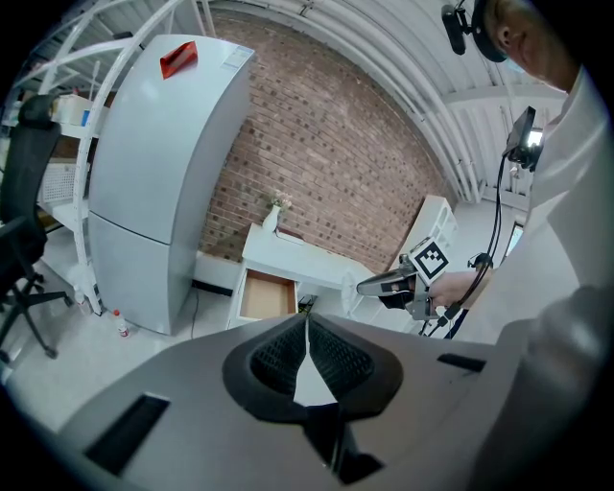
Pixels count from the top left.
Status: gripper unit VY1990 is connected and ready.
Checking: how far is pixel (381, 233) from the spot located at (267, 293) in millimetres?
1519 millimetres

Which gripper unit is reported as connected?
VY1990

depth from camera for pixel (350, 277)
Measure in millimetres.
311 millimetres

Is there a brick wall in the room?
Yes, there is.

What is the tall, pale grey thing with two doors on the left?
A refrigerator

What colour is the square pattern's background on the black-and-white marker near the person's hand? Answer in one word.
White

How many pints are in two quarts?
Four pints

